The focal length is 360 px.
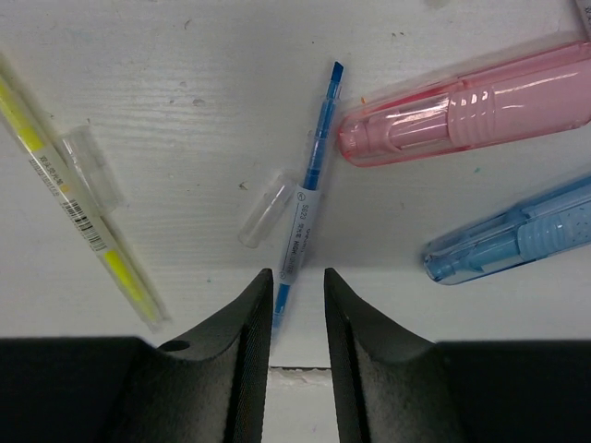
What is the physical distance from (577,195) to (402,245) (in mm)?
68

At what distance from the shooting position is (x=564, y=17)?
0.112 meters

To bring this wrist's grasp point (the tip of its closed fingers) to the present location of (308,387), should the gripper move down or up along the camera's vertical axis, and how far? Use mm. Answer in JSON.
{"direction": "down", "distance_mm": 74}

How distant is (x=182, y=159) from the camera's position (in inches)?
5.56

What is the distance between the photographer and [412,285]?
0.171 metres

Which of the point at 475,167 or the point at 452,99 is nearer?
the point at 452,99

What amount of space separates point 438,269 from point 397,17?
0.098m

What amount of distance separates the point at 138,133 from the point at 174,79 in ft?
0.084

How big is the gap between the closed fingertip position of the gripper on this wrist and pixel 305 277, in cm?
2.2

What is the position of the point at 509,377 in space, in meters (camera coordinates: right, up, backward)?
(0.018, -0.013, -0.031)

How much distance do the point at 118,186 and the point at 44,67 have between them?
0.048 m

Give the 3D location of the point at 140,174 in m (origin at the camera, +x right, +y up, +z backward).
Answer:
(-0.065, 0.021, -0.145)

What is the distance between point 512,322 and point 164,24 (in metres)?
0.200

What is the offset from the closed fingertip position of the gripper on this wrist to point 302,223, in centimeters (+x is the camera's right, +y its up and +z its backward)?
(0.1, 1.9, -0.4)

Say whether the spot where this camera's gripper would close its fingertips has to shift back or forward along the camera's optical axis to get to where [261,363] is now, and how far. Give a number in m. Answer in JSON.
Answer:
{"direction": "back", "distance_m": 0.046}

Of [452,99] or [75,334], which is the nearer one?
[452,99]

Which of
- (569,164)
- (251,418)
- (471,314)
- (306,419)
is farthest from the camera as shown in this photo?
(306,419)

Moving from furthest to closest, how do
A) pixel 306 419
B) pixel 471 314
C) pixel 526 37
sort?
pixel 306 419, pixel 471 314, pixel 526 37

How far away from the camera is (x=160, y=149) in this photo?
13.9 cm

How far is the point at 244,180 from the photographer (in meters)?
0.145

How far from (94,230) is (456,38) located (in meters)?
0.157

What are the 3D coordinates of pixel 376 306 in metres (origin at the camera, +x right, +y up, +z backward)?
(0.036, -0.039, -0.179)

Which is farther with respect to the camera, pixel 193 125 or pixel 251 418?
pixel 193 125

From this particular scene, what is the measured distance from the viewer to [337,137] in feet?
0.436

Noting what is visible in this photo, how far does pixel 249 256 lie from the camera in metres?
0.165

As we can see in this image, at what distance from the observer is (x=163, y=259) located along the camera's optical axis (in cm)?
16.7

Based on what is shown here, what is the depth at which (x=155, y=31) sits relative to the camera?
118 mm
